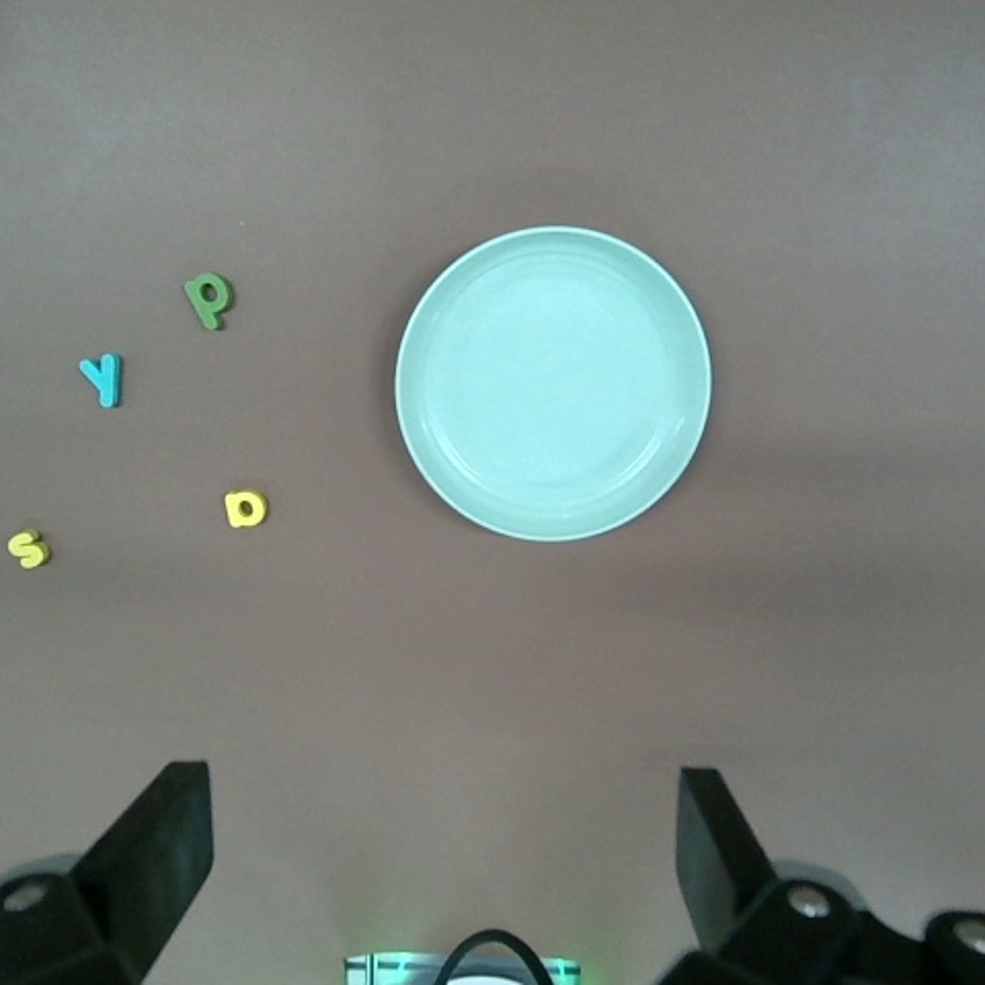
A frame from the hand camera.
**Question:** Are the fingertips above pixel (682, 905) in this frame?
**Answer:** Yes.

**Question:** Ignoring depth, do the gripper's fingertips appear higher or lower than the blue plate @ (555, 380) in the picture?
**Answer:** In the picture, the gripper's fingertips appear lower than the blue plate @ (555, 380).

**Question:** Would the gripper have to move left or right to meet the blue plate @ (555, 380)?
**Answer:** Right.

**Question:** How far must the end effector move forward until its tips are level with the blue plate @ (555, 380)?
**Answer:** The blue plate @ (555, 380): 36.6 centimetres.

